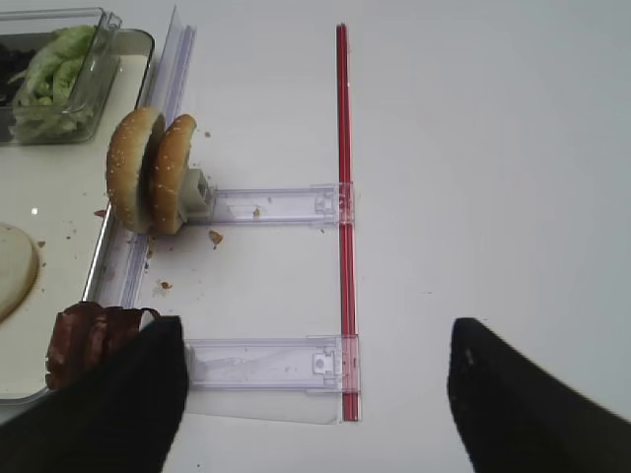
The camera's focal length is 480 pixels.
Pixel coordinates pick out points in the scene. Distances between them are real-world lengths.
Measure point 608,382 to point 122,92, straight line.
Around 48 centimeters.
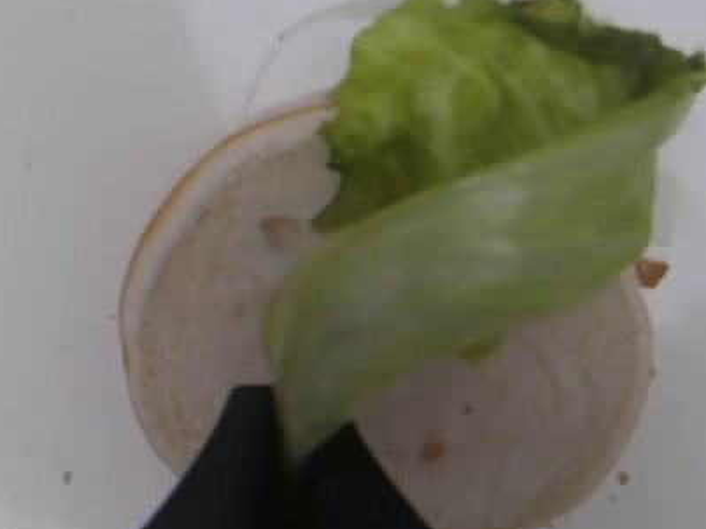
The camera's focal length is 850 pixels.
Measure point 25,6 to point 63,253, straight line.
Around 5 centimeters.
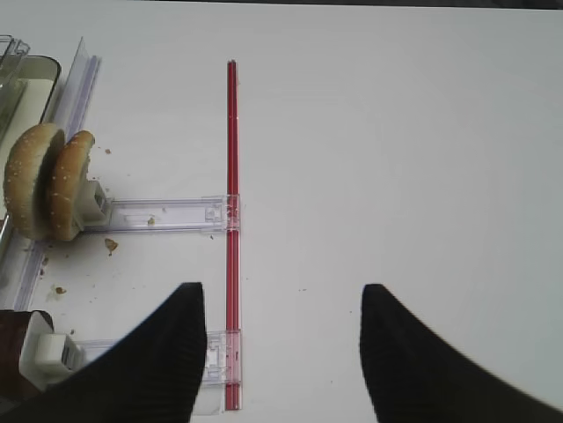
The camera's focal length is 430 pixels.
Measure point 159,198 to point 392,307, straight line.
Around 34 centimeters.
